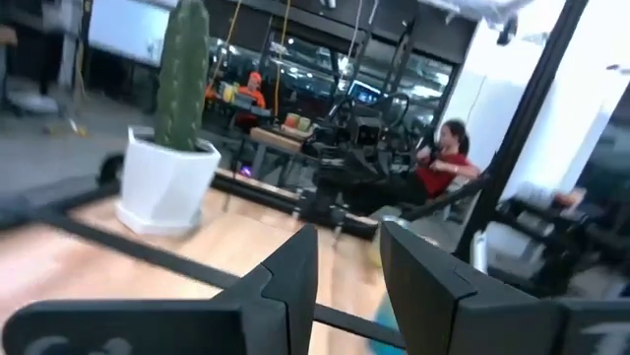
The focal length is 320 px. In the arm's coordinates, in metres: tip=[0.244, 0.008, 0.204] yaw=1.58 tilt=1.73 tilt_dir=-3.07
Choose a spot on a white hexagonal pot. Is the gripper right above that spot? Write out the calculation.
White hexagonal pot: at (167, 174)
Spot straight below the gripper: below the picture
Offset right in the picture ≈ -0.202 m
Offset up in the picture ≈ 0.346 m
Picture right, in the arm's axes = (cos(yaw), sin(yaw)) = (cos(1.58), sin(1.58)) = (-0.009, 1.000)
Picture up, in the arm's axes = (-sin(yaw), cos(yaw)) = (-1.000, -0.009)
Move = offset right * picture right + offset up * picture up = -0.202 * (-0.009, 1.000) + 0.346 * (-1.000, -0.009) = (-0.344, -0.205) m
Goal = tip + move = (0.244, 0.008) + (-0.344, -0.205) = (-0.100, -0.197) m
Distance to move = sqrt((-0.344)^2 + (-0.205)^2) = 0.400 m
Lined up (within 0.02 m)? 0.400 >= 0.02, so no
